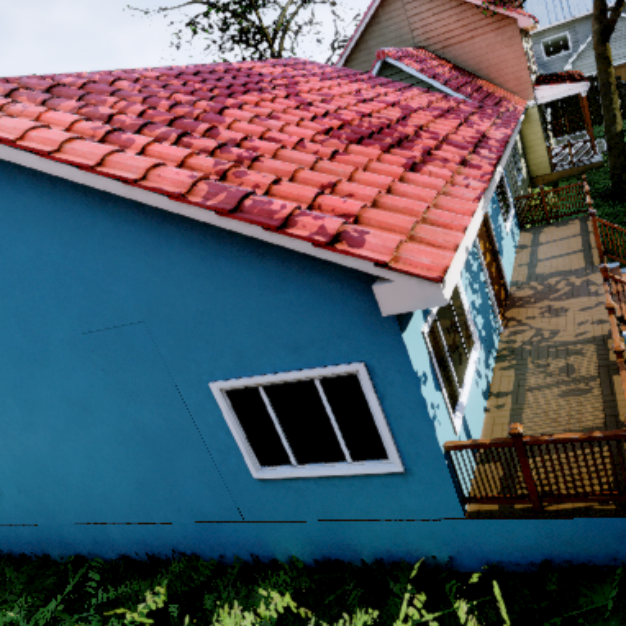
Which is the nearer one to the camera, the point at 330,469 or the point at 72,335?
the point at 330,469

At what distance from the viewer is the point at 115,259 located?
615 cm

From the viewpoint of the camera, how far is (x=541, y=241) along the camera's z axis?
1230cm

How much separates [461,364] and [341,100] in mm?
5883

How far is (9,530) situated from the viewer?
32.7 feet

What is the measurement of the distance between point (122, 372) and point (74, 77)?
172 inches

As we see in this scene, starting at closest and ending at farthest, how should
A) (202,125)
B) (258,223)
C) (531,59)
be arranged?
(258,223) < (202,125) < (531,59)

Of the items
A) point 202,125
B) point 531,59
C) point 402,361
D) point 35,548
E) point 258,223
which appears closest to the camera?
point 258,223

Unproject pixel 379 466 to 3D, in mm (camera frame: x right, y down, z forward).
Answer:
(777, 1681, 5996)

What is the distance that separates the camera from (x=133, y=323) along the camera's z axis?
6.52 meters

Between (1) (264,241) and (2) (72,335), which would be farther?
(2) (72,335)

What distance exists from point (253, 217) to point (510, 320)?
627cm

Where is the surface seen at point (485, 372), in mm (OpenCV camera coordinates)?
(2624, 888, 7710)

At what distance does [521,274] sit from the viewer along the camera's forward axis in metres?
11.0

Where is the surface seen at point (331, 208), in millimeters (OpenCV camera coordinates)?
(207, -1049, 5178)

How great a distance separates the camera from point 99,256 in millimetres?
6235

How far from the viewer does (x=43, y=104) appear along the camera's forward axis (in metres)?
6.76

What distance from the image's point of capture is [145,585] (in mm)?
8112

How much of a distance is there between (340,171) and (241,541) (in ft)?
16.8

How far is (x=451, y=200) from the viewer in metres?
5.83

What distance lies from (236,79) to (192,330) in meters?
6.05

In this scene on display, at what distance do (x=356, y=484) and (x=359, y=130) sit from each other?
514 cm

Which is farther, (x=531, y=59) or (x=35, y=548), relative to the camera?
(x=531, y=59)
